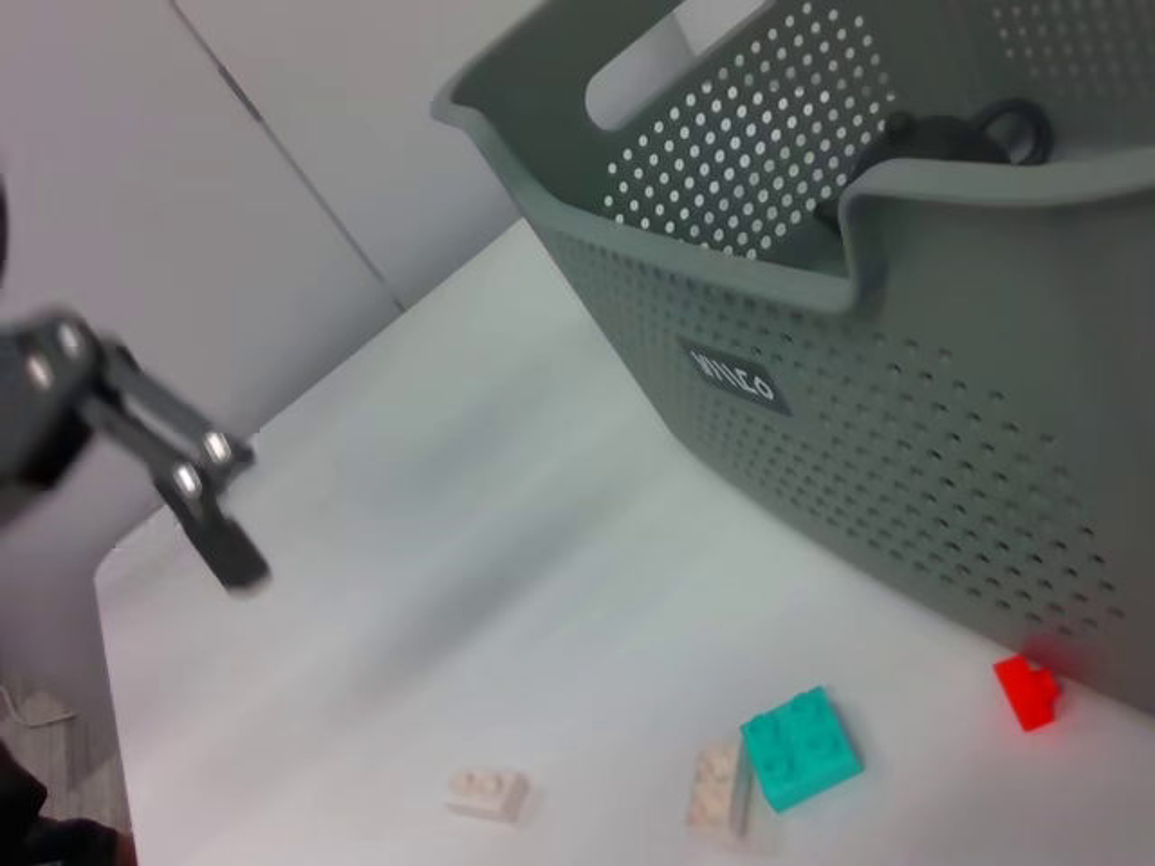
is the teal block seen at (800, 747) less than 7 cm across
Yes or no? yes
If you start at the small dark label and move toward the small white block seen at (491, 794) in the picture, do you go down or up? down
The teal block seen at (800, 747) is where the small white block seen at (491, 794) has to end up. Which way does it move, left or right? right
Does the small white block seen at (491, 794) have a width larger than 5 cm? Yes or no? no
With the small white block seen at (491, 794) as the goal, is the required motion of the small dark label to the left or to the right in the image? left
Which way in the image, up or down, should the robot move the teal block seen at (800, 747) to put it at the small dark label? up
